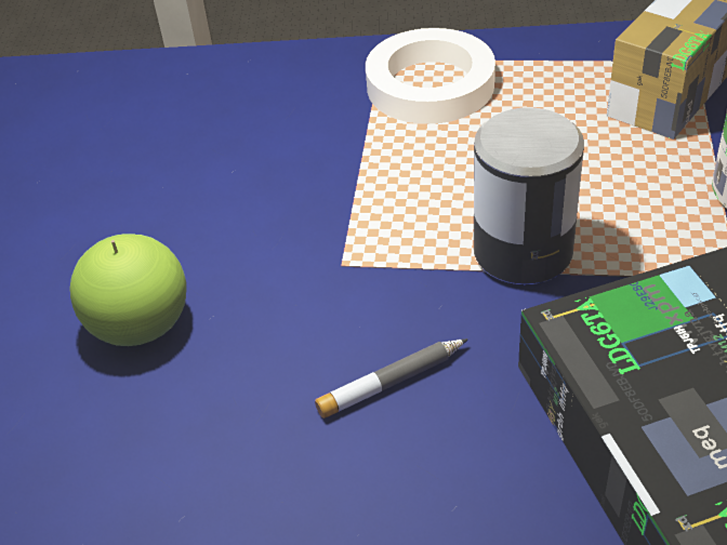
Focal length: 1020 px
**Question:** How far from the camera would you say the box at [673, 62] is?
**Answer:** 80.2cm

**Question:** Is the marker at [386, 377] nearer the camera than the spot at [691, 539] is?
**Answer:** No

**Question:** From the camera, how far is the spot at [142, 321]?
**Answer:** 68.8cm

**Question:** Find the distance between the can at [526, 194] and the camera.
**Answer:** 67.7cm

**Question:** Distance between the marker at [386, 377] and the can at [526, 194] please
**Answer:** 15.3cm

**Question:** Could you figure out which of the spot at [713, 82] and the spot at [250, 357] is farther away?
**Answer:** The spot at [713, 82]

